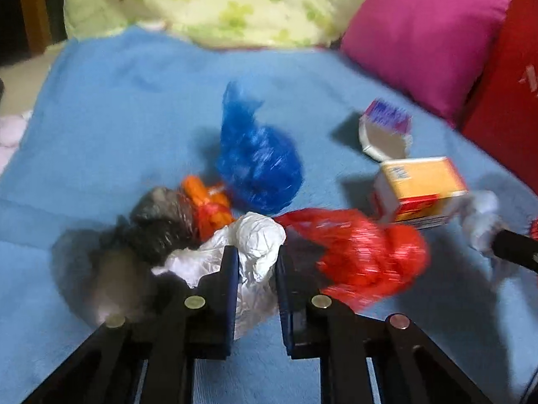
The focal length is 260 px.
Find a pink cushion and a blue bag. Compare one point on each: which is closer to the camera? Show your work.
Pink cushion: at (425, 29), depth ≈ 32.6 cm
Blue bag: at (259, 166), depth ≈ 18.5 cm
Comparison: 18.5 < 32.6
Closer to the camera: blue bag
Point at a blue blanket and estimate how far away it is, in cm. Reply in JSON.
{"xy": [126, 119], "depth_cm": 32.0}
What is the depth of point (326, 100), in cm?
36.2
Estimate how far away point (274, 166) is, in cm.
18.9
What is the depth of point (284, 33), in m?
0.637
